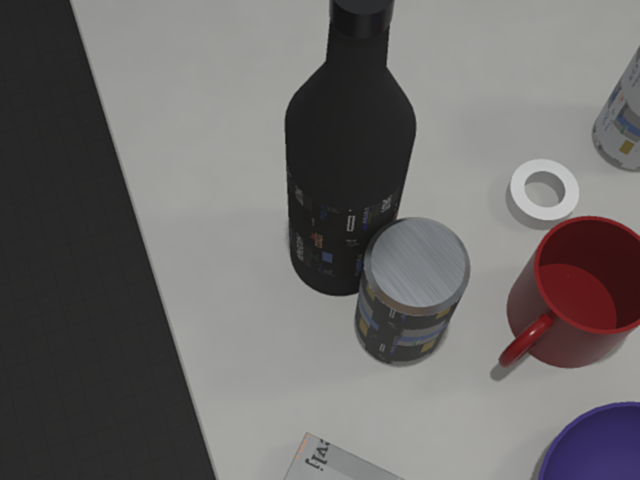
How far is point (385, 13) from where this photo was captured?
378mm

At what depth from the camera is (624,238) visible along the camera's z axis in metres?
0.580

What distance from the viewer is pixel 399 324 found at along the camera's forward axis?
1.738ft

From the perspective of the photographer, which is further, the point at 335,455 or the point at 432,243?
the point at 335,455

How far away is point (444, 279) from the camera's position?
514 millimetres

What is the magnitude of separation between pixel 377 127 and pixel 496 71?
12.34 inches

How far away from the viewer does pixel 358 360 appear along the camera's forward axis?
2.030 ft

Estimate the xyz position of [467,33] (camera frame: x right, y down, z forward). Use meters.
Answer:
(0.129, -0.181, 0.739)

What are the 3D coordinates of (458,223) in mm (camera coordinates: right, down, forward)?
(109, -13, 665)

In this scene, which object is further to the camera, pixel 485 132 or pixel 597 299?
pixel 485 132

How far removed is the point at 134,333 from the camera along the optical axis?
1.419 meters

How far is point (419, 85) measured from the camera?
716mm

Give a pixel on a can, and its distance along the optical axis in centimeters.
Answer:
(409, 289), 51.1 centimeters

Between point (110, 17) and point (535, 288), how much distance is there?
1.434 feet

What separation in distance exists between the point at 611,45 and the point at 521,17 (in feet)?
0.267

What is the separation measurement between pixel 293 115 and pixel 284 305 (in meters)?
0.203

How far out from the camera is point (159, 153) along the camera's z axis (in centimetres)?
68.6

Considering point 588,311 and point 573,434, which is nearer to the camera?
point 573,434
